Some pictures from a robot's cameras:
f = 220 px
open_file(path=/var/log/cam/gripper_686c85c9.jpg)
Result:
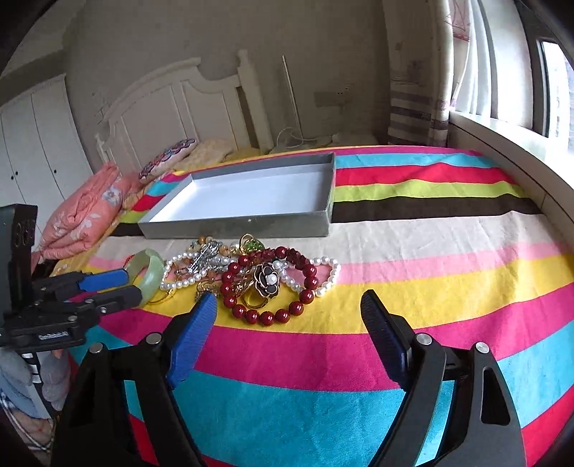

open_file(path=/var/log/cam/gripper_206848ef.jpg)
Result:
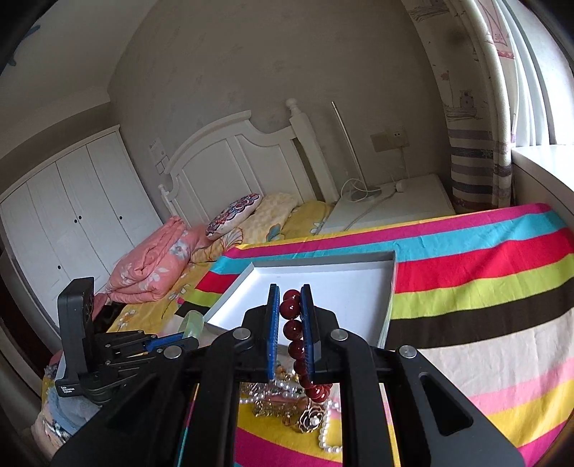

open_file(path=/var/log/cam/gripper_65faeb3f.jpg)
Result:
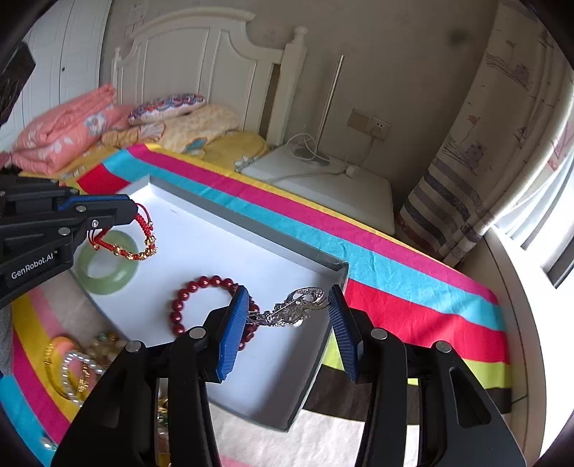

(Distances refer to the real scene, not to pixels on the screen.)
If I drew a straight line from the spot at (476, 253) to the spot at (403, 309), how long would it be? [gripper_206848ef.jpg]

14.8 cm

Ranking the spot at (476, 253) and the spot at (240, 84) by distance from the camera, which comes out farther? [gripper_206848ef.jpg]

The spot at (240, 84), I'd say.

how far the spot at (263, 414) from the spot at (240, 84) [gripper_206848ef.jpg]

137.9 cm or so.

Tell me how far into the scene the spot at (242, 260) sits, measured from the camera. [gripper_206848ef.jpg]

About 56.6 cm.

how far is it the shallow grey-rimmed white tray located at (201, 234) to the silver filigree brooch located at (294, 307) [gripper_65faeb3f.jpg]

Around 16.2 cm, point to point.

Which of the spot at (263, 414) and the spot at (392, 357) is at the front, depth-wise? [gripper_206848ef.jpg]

The spot at (392, 357) is in front.

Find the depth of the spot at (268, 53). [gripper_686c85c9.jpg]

About 81.3 cm.

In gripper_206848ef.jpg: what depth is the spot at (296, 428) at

I'd say 15.7 cm.

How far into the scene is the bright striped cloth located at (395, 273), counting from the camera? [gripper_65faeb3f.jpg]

27.1 cm.

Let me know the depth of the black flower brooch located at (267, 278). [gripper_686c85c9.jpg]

The depth is 17.2 cm.

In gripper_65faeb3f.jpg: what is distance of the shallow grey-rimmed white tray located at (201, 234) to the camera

Roughly 24.3 cm from the viewpoint.

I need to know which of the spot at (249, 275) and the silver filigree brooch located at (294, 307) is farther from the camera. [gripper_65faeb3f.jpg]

Looks like the spot at (249, 275).

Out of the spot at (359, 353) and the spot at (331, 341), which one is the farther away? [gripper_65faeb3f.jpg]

Farther: the spot at (331, 341)

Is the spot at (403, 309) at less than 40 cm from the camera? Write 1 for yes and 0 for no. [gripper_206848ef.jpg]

1

